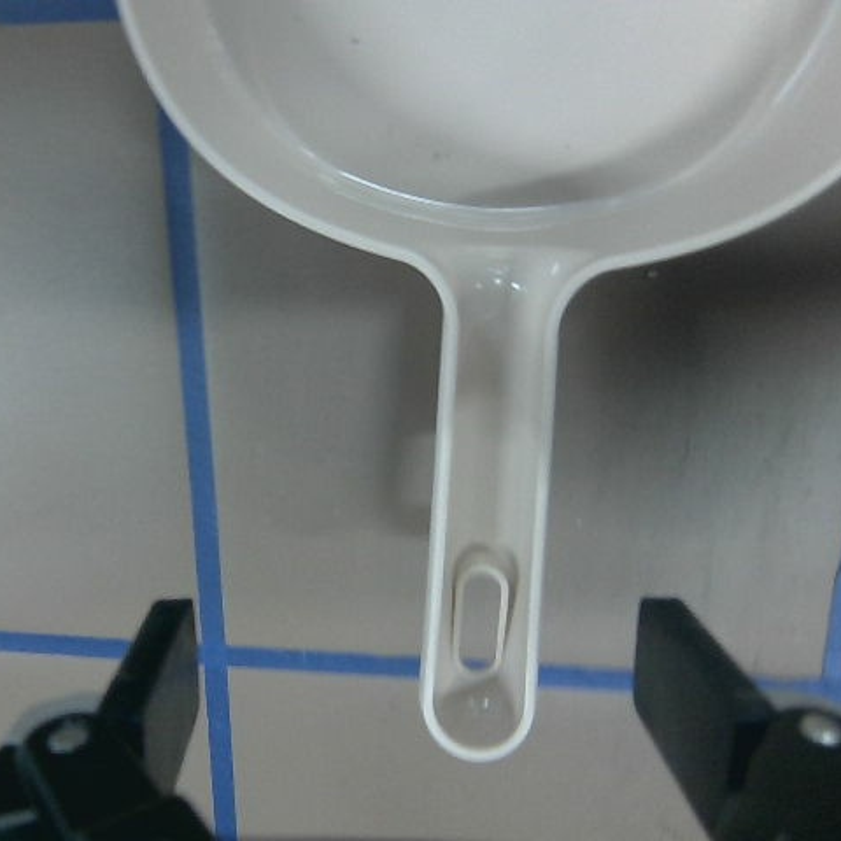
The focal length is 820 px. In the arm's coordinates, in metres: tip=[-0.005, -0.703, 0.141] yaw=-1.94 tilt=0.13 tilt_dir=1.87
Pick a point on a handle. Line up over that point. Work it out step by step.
Handle: at (503, 298)
Going straight down, the gripper lands at: (432, 486)
Gap right in the picture ≈ 0.018 m
Gap up in the picture ≈ 0.051 m
Picture right, in the arm's axes = (cos(yaw), sin(yaw)) = (cos(-1.94), sin(-1.94)) = (-0.361, -0.933)
Picture up, in the arm's axes = (-sin(yaw), cos(yaw)) = (0.933, -0.361)
Move = gap right × picture right + gap up × picture up = 0.018 × (-0.361, -0.933) + 0.051 × (0.933, -0.361) = (0.041, -0.035) m
Goal = tip + move = (-0.005, -0.703) + (0.041, -0.035) = (0.036, -0.738) m
Distance to move = √(0.041² + (-0.035)²) = 0.054 m
Lined up to begin with (within 0.02 m)? 0.054 ≥ 0.02, so no
